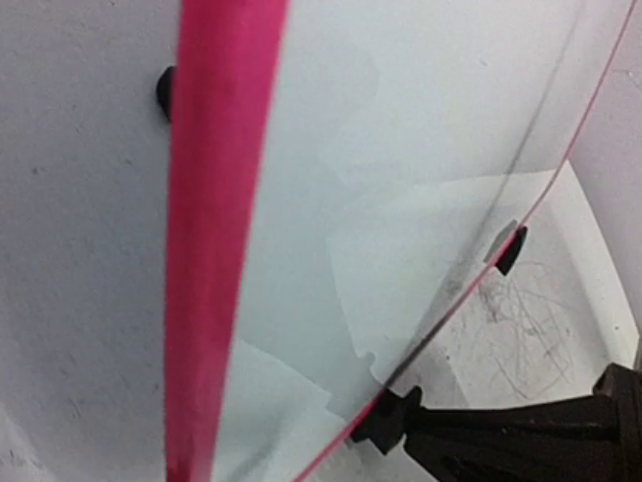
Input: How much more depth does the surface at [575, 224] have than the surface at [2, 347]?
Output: 0.370 m.
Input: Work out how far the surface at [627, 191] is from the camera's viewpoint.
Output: 0.549 m.
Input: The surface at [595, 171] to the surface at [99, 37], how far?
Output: 0.560 m.
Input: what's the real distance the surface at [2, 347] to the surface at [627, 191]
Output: 0.625 m.
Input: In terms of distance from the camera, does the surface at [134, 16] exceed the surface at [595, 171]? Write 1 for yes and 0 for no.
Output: 0
